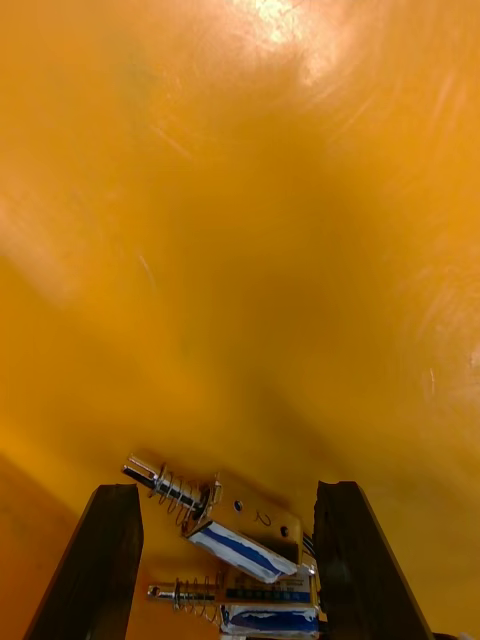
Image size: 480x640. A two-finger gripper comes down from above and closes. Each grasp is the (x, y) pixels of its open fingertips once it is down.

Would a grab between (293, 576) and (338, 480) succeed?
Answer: No

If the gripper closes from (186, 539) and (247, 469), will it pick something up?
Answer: Yes

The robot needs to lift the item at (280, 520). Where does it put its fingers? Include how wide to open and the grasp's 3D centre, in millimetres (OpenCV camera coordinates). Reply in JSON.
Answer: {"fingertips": [[180, 544], [245, 456]], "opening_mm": 40, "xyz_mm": [-6, 54, 109]}

